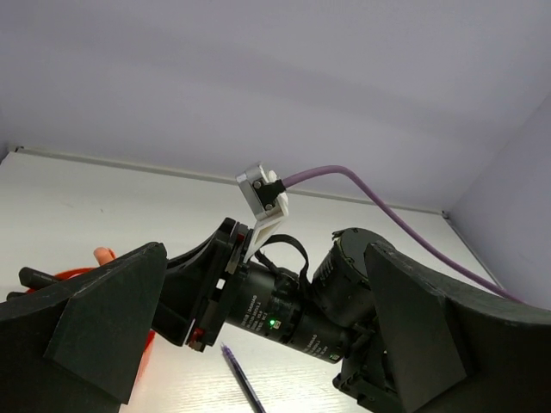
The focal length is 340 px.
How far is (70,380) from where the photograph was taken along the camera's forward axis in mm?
83

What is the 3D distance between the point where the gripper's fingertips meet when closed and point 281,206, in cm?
10.9

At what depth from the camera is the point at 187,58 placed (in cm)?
63.5

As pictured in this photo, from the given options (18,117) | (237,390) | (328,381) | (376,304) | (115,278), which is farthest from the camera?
(18,117)

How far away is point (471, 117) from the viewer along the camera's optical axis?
0.842 metres

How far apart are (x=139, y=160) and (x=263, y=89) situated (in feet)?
1.043

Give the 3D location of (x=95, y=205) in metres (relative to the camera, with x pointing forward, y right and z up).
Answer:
(0.605, -0.330, 0.011)

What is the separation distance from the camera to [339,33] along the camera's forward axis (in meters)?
0.654

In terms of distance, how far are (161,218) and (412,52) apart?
0.618 meters

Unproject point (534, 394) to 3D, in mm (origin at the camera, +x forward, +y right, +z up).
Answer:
(57, 44, -31)

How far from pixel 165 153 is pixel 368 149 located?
48.9 cm

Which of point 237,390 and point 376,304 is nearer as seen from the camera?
point 376,304

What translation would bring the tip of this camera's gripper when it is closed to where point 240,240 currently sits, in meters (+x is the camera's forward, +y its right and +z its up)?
(0.120, -0.024, -0.007)

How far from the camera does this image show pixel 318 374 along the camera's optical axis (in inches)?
19.76

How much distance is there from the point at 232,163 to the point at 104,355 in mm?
726

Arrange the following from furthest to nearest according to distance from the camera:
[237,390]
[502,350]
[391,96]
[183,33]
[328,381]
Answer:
[391,96], [183,33], [328,381], [237,390], [502,350]

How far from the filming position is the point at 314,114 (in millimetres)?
760

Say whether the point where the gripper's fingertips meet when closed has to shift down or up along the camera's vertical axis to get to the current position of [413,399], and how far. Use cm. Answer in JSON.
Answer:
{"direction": "down", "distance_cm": 4.1}

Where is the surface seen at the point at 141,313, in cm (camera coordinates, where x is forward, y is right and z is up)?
(12.5, -5.1, -3.8)

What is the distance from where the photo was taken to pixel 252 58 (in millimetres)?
656

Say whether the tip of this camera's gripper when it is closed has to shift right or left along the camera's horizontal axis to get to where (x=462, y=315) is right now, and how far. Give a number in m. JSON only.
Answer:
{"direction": "right", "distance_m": 0.046}

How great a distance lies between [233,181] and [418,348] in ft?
2.408

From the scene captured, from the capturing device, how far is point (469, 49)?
28.47 inches

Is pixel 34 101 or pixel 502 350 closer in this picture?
pixel 502 350

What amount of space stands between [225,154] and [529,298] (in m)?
0.817

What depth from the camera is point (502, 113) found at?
33.42 inches

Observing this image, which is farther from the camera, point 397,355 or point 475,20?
point 475,20
